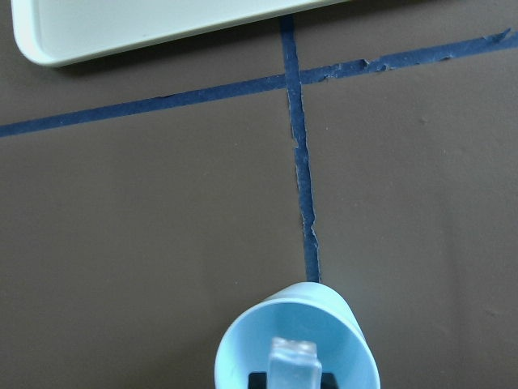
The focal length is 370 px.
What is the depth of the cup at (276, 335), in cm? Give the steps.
Real size ≈ 6.5 cm
Edge pixels: (223, 335), (363, 335)
Size in the image = 363 - 223 = 140 px
Distance from the camera = focal length × real size / size in the image = 370 × 6.5 / 140 = 17.2 cm
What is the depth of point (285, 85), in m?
0.258
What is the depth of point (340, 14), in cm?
25.0
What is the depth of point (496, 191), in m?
0.229
